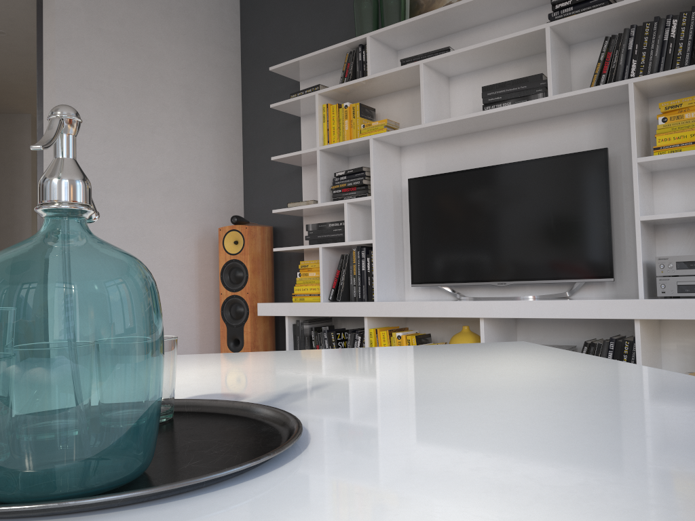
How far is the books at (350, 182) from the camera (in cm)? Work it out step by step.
Endpoints: (332, 183), (370, 180)
True size ≈ 23.1 cm
Size in pixels = √((370 - 332)² + (183 - 180)²) = 38 px
Focal length ≈ 600 px
Depth = focal length × true size / size in pixels = 600 × 23.1 / 38 = 364.7 cm
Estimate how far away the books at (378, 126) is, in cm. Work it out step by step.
Endpoints: (361, 128), (398, 124)
True size ≈ 22.5 cm
Size in pixels = √((398 - 361)² + (128 - 124)²) = 37 px
Depth = focal length × true size / size in pixels = 600 × 22.5 / 37 = 364.9 cm
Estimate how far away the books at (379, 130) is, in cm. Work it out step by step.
Endpoints: (360, 133), (395, 129)
True size ≈ 20.9 cm
Size in pixels = √((395 - 360)² + (133 - 129)²) = 35 px
Depth = focal length × true size / size in pixels = 600 × 20.9 / 35 = 358.3 cm
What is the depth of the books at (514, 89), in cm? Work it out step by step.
Endpoints: (482, 99), (547, 84)
True size ≈ 34.3 cm
Size in pixels = √((547 - 482)² + (99 - 84)²) = 67 px
Depth = focal length × true size / size in pixels = 600 × 34.3 / 67 = 307.2 cm
